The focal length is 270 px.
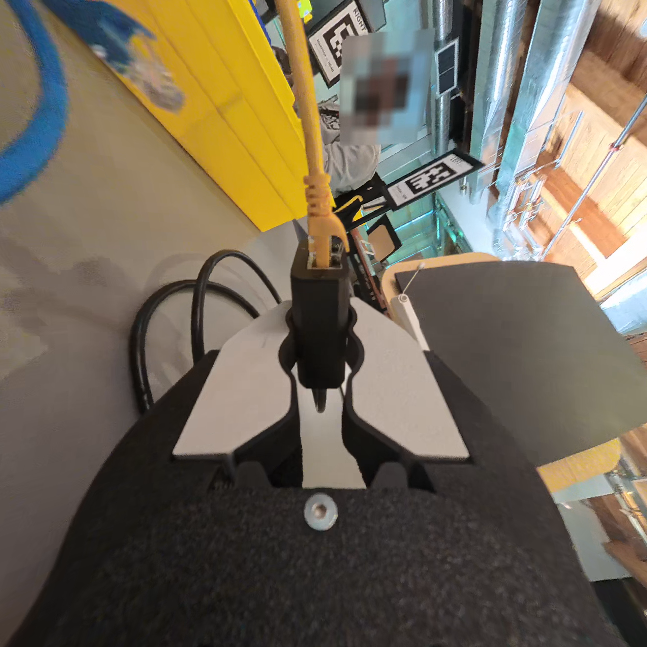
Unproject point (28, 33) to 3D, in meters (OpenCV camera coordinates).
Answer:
(-0.112, -0.110, 0.104)

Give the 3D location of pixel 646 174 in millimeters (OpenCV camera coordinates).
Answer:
(3235, -1496, 2716)

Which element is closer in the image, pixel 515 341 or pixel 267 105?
pixel 267 105

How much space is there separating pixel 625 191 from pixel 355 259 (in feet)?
10.31

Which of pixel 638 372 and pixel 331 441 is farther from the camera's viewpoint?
pixel 638 372

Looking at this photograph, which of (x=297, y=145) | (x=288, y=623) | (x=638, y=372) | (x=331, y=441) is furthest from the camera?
(x=638, y=372)

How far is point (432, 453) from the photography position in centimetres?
6.3

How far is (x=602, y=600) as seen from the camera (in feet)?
15.02

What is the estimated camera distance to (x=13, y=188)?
0.293ft

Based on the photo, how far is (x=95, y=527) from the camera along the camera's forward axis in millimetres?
50

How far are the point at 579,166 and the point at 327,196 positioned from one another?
5.06 meters

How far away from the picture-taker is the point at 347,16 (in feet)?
4.30

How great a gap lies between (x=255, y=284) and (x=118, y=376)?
6.95 inches

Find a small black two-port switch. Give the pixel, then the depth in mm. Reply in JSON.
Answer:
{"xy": [320, 311], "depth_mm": 97}

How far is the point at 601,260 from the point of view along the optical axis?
331.0cm

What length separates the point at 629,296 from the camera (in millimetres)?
2400

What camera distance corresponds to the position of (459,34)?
13.072 ft

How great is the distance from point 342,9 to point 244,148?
1705 millimetres
